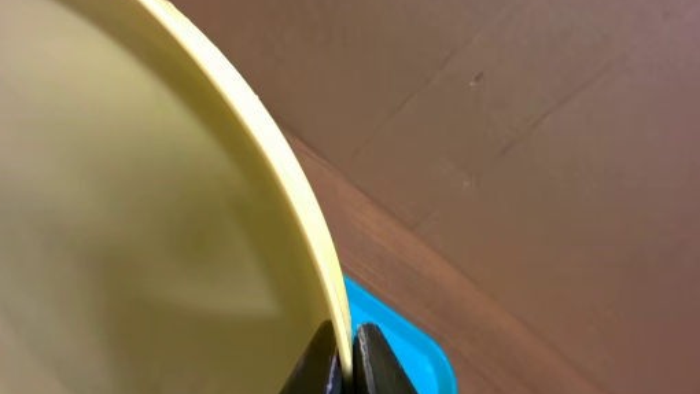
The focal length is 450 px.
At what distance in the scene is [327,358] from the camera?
75mm

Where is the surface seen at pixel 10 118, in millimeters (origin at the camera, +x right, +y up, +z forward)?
(-88, 20, 113)

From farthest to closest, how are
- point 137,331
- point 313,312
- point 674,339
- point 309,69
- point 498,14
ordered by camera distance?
point 674,339 > point 309,69 > point 498,14 > point 137,331 > point 313,312

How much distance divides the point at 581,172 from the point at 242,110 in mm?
619

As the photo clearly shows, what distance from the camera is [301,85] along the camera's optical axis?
63.2 cm

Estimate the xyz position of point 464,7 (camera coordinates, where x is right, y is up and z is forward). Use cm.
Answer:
(13.9, 23.0, 53.3)

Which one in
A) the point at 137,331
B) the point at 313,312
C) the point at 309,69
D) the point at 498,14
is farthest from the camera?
the point at 309,69

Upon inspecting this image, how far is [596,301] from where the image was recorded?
706mm

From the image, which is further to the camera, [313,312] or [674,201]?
[674,201]

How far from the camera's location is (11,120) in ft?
0.371

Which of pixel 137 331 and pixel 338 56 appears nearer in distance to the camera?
pixel 137 331

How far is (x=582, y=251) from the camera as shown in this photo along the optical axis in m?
0.668

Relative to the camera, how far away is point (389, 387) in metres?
0.065

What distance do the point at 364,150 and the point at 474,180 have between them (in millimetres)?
166

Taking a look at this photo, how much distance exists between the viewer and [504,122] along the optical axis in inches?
23.40

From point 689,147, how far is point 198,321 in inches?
25.80

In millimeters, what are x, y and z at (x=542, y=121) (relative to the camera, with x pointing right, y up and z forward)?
(253, 99, 582)

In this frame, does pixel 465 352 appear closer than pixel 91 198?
No

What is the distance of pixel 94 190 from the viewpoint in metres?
0.111

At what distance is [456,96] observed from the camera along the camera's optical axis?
59.1 centimetres

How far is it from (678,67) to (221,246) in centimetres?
61.0

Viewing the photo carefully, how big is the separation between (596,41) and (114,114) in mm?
568

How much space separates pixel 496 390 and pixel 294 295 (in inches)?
22.92
